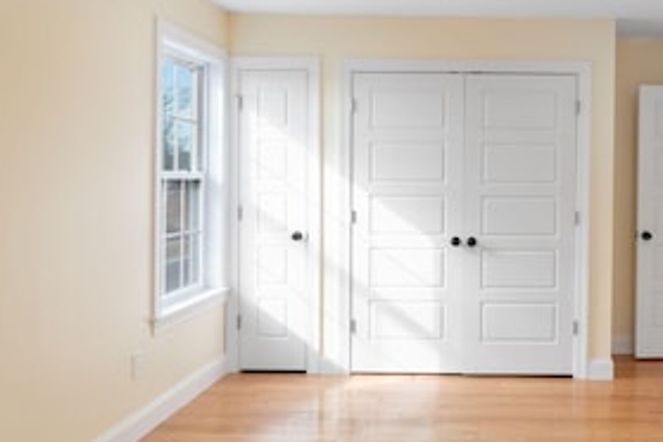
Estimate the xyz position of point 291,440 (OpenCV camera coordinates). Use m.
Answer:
(-0.18, 1.10, 3.84)

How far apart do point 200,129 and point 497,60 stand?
6.55ft

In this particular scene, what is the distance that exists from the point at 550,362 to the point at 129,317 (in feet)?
8.71

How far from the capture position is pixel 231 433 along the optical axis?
4011 mm

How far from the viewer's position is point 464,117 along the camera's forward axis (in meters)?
4.86

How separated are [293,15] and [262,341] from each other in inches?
86.3

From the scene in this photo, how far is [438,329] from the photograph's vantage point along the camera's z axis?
5004mm

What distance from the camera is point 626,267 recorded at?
533 centimetres

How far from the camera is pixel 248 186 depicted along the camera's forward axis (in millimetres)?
5159

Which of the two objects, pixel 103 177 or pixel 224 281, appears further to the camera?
pixel 224 281

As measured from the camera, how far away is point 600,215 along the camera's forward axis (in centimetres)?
469

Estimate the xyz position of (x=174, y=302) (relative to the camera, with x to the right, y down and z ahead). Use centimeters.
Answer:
(-86, 47, 453)

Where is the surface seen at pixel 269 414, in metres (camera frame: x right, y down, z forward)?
(-0.31, 1.08, 4.30)

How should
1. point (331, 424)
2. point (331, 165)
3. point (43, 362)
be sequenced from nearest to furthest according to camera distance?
point (43, 362) → point (331, 424) → point (331, 165)

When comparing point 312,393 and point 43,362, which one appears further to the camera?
point 312,393

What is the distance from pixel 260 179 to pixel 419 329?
4.82 feet

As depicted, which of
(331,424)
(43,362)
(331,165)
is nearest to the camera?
(43,362)

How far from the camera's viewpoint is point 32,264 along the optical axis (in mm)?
3118

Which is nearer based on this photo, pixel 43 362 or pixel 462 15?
pixel 43 362

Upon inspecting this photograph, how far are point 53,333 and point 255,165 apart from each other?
2.14 m

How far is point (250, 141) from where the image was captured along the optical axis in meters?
5.15

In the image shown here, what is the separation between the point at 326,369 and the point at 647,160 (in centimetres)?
274

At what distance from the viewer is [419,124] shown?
4.92 meters
